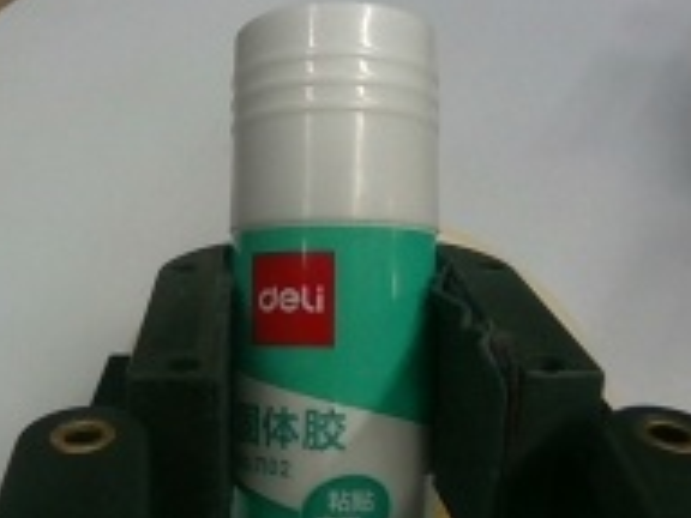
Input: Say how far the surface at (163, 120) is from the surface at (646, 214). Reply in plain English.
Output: The surface at (646, 214) lies at a distance from the surface at (163, 120) of about 19.6 cm.
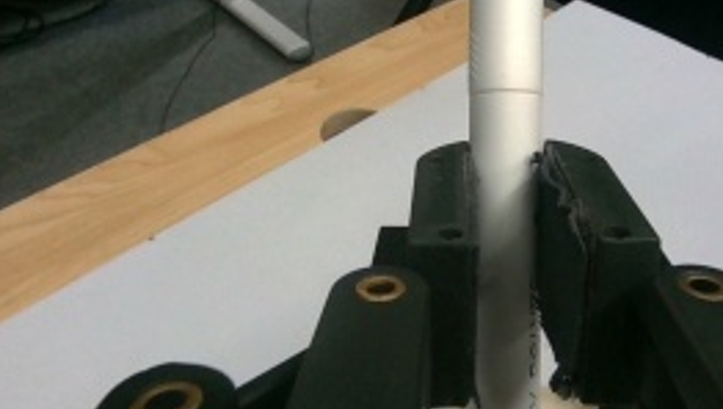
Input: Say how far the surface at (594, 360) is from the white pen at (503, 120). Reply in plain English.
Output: The white pen at (503, 120) lies at a distance from the surface at (594, 360) of about 3.6 cm.
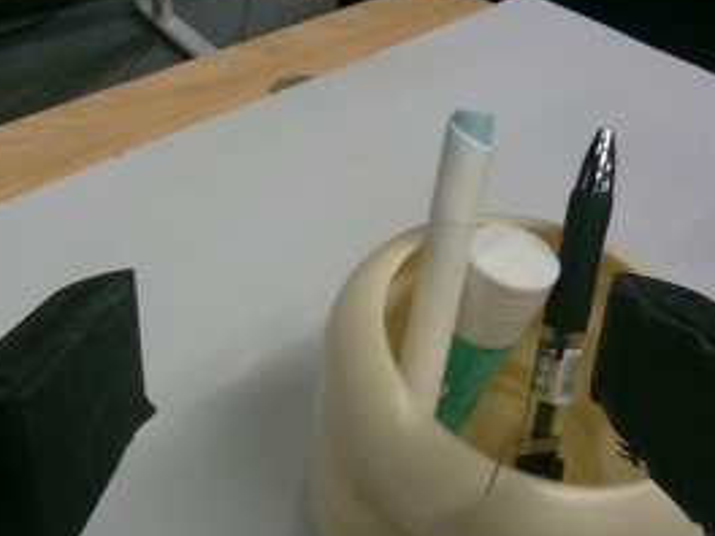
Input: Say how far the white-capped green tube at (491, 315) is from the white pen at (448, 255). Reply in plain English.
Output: The white pen at (448, 255) lies at a distance from the white-capped green tube at (491, 315) of about 2.2 cm.
